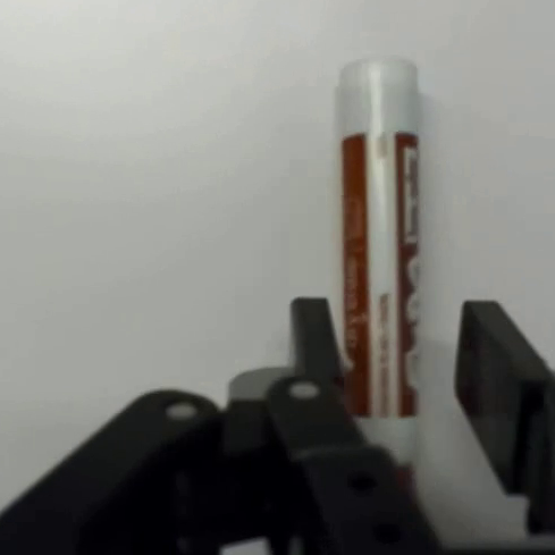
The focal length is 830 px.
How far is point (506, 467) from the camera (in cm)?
14.1
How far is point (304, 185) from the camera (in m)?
0.207
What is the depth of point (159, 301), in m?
0.206
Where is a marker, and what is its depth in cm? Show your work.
Location: (378, 101)
Edges: (343, 265), (418, 265)
Apparent span = 418 - 343 = 75 px
True span: about 1.6 cm
Depth = focal length * true span / apparent span = 830 * 1.6 / 75 = 17.7 cm
